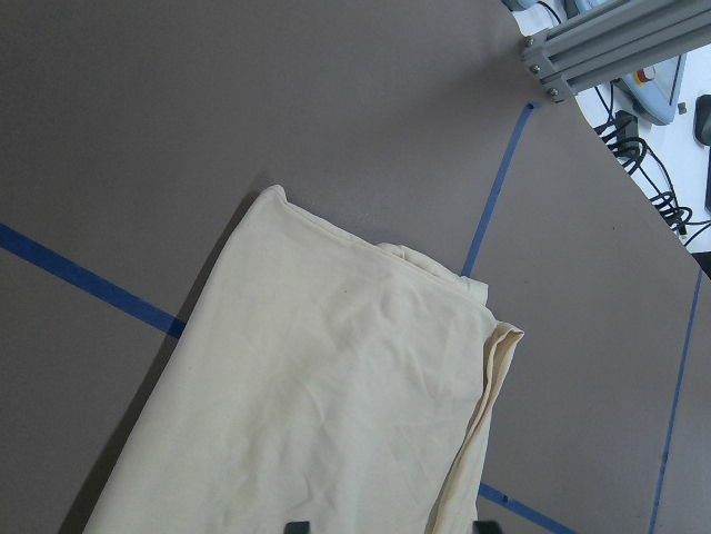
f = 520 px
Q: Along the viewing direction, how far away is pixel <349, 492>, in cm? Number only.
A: 34.8
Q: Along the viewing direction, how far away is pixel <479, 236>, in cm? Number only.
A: 45.3
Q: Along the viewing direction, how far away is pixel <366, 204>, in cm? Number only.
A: 38.2
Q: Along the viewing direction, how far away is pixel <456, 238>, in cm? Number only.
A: 43.6
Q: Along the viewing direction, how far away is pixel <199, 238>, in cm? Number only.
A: 30.7
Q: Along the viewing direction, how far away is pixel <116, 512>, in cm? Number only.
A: 26.6
